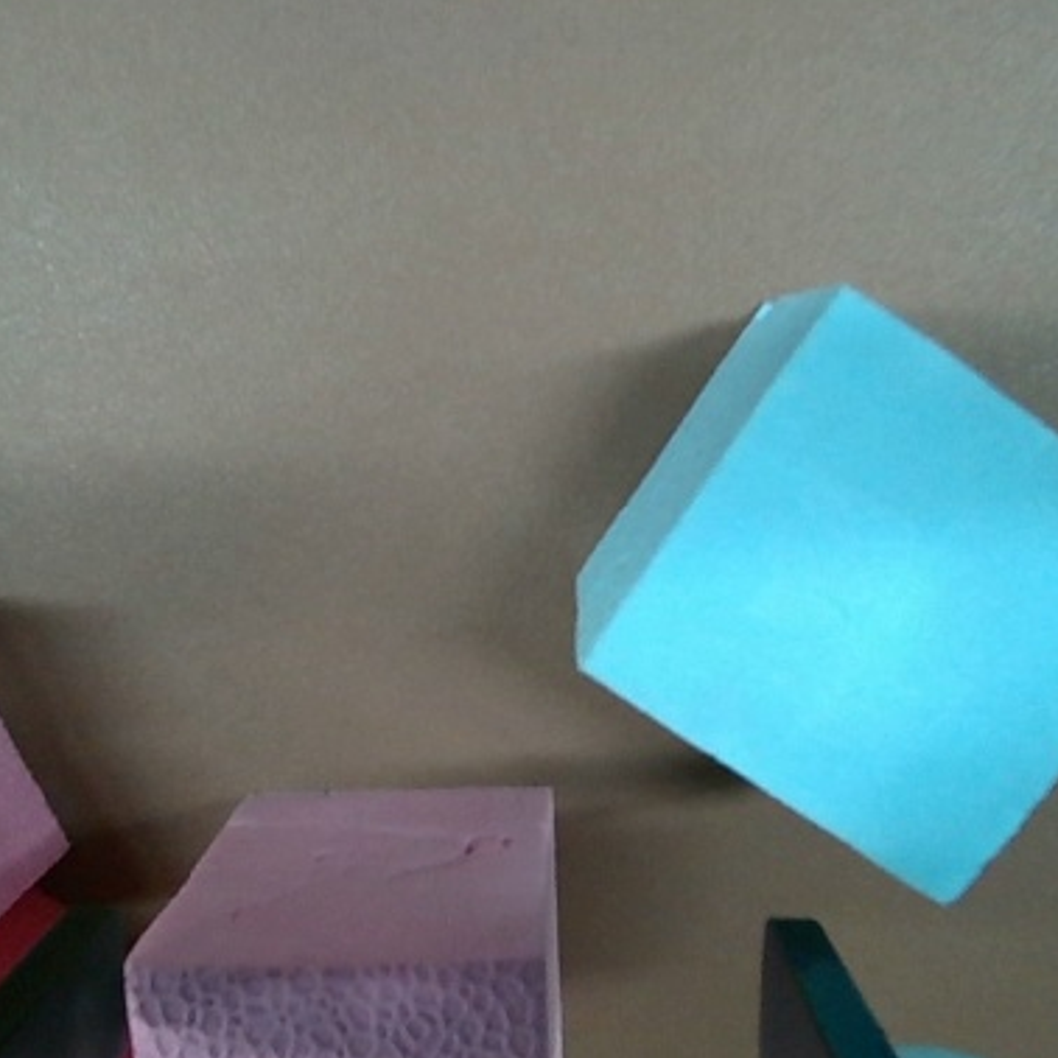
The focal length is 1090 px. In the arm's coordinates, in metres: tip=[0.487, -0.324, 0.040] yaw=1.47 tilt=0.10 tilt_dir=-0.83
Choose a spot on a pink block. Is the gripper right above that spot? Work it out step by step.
Pink block: at (351, 983)
Where the gripper would land: (444, 973)
Offset right in the picture ≈ -0.011 m
Offset up in the picture ≈ 0.006 m
Picture right, in the arm's axes = (cos(yaw), sin(yaw)) = (cos(1.47), sin(1.47)) = (0.101, 0.995)
Picture up, in the arm's axes = (-sin(yaw), cos(yaw)) = (-0.995, 0.101)
Move = offset right * picture right + offset up * picture up = -0.011 * (0.101, 0.995) + 0.006 * (-0.995, 0.101) = (-0.007, -0.010) m
Target = tip + move = (0.487, -0.324) + (-0.007, -0.010) = (0.480, -0.334) m
Length of the move = sqrt((-0.007)^2 + (-0.010)^2) = 0.012 m
Lined up (within 0.02 m)? 0.012 < 0.02, so yes
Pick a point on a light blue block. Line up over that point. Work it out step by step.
Light blue block: at (911, 619)
Where the gripper would land: (444, 973)
Offset right in the picture ≈ 0.064 m
Offset up in the picture ≈ 0.057 m
Picture right, in the arm's axes = (cos(yaw), sin(yaw)) = (cos(1.47), sin(1.47)) = (0.101, 0.995)
Picture up, in the arm's axes = (-sin(yaw), cos(yaw)) = (-0.995, 0.101)
Move = offset right * picture right + offset up * picture up = 0.064 * (0.101, 0.995) + 0.057 * (-0.995, 0.101) = (-0.050, 0.069) m
Target = tip + move = (0.487, -0.324) + (-0.050, 0.069) = (0.437, -0.255) m
Length of the move = sqrt((-0.050)^2 + 0.069^2) = 0.085 m
Lined up to begin with (within 0.02 m)? 0.085 >= 0.02, so no
